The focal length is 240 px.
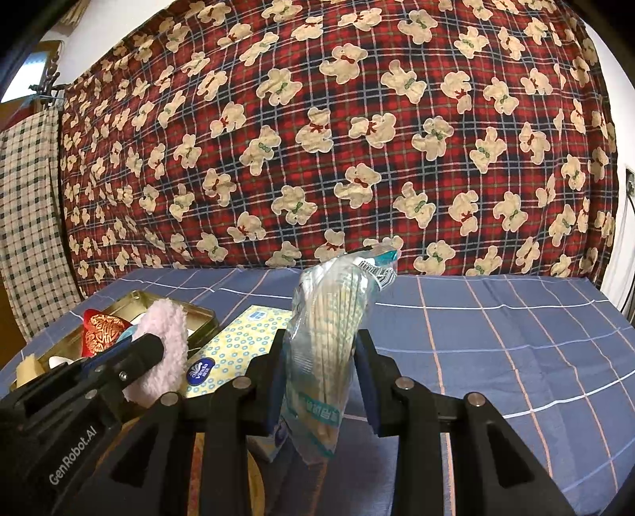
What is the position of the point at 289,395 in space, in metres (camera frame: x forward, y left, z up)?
(0.104, 0.015, -0.057)

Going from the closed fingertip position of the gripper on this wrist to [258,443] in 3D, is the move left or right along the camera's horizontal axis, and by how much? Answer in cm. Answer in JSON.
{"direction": "left", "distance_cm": 3.8}

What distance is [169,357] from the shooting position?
4.85 inches

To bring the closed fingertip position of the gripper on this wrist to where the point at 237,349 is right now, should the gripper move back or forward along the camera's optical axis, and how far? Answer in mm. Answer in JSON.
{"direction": "forward", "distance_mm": 49}

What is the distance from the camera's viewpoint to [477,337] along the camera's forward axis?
23.7cm

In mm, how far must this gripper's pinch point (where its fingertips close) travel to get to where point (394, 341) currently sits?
154

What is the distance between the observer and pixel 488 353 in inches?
8.21

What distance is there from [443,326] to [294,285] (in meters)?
0.234

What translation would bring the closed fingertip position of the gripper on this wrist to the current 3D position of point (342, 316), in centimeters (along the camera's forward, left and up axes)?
(-2.0, -0.9, 1.7)

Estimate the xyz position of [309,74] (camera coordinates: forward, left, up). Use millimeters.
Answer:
(281, 16, 303)

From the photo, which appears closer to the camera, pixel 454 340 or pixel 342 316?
pixel 342 316

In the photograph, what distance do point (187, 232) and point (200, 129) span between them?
0.213 m

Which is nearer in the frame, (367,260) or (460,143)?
(367,260)

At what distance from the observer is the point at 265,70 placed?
285 millimetres

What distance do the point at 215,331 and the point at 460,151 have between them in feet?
1.386

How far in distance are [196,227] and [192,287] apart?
0.123 meters

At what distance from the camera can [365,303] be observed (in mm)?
111

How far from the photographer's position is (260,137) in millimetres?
340

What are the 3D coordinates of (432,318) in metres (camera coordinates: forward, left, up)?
(0.286, -0.143, -0.058)

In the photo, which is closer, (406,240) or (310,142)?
(310,142)

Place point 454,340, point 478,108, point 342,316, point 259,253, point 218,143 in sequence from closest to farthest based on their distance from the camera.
point 342,316, point 454,340, point 478,108, point 218,143, point 259,253

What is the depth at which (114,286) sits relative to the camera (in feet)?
1.451

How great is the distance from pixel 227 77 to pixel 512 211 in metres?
0.550

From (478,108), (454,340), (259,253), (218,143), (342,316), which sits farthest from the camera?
(259,253)

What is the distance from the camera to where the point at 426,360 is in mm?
220

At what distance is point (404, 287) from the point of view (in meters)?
0.365

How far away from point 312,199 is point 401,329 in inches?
9.48
